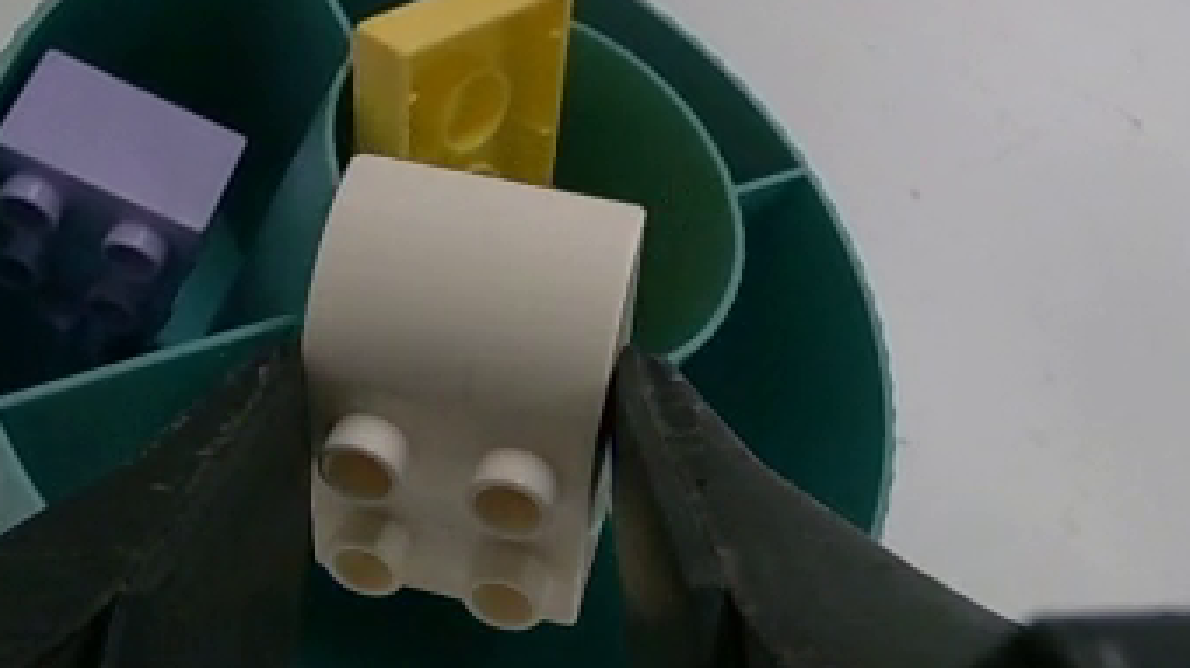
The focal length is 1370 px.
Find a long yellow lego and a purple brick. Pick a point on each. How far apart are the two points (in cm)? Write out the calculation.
Long yellow lego: pixel (456, 71), depth ~ 17.9 cm
Purple brick: pixel (117, 176), depth ~ 19.2 cm
Difference across the image ~ 5.0 cm
Depth difference = 19.2 - 17.9 = 1.3 cm
Distance = sqrt(difference across the image**2 + depth difference**2) = sqrt(5.0**2 + 1.3**2) = 5.2 cm
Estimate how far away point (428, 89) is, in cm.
17.6
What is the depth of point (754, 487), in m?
0.102
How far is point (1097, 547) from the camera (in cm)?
36.1
